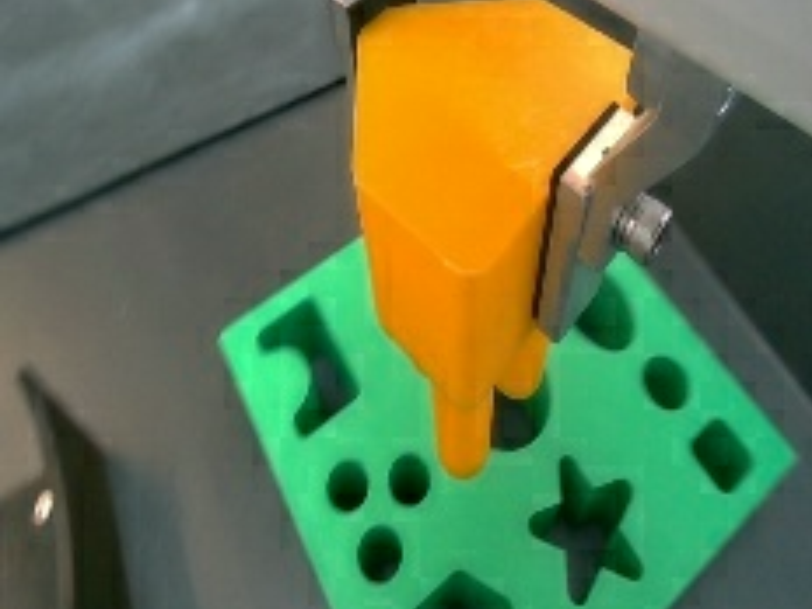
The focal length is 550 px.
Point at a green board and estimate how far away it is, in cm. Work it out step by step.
Location: (635, 456)
Opposite edges: (326, 591), (670, 304)
Size in the image = √((670 - 326)² + (591 - 304)²) = 448 px
Physical size ≈ 22.9 cm
Depth = focal length × physical size / size in the image = 550 × 22.9 / 448 = 28.1 cm
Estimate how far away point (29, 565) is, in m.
0.31
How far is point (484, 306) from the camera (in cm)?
11.3
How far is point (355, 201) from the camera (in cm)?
43.0
